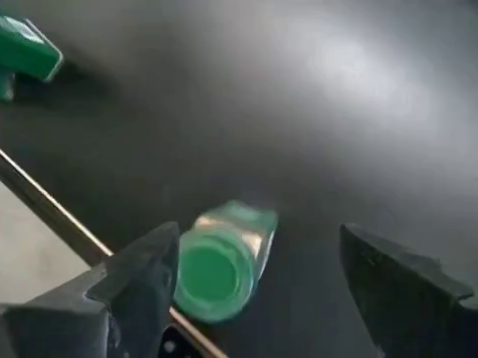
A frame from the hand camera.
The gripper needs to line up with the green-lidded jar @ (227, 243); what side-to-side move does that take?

left by 12 mm

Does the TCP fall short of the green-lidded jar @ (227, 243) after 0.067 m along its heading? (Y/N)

N

